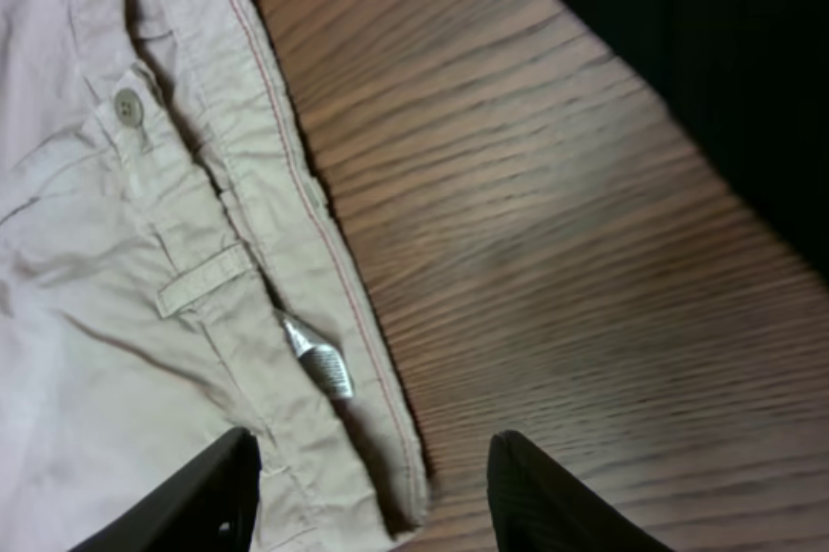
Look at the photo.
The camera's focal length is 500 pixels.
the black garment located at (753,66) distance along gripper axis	0.075 m
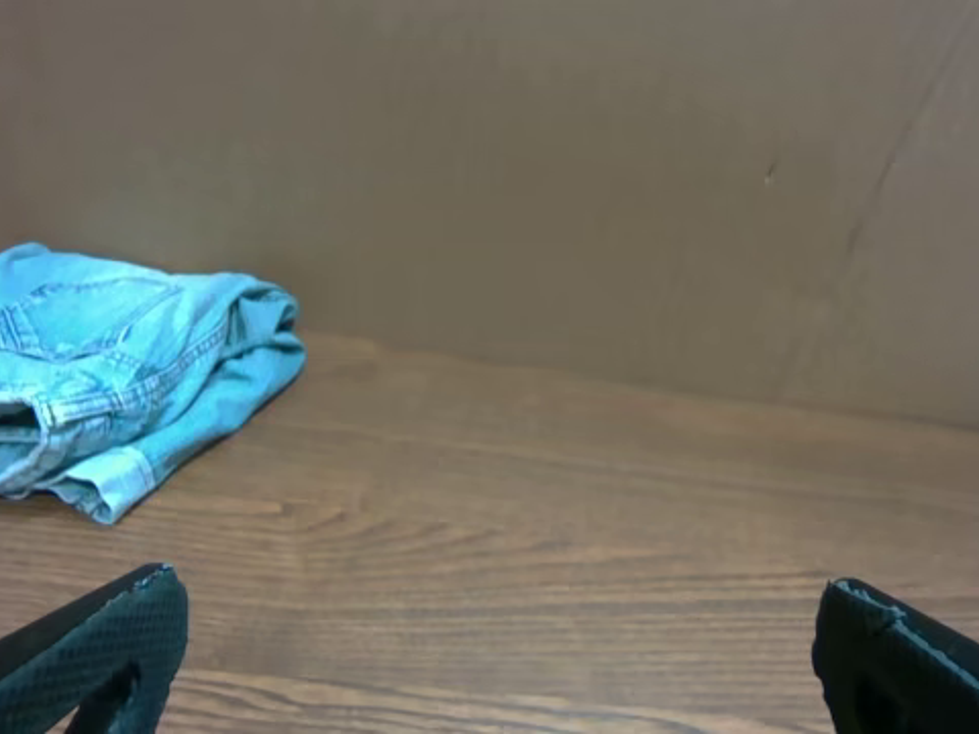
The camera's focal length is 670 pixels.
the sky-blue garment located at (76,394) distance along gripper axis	0.246 m
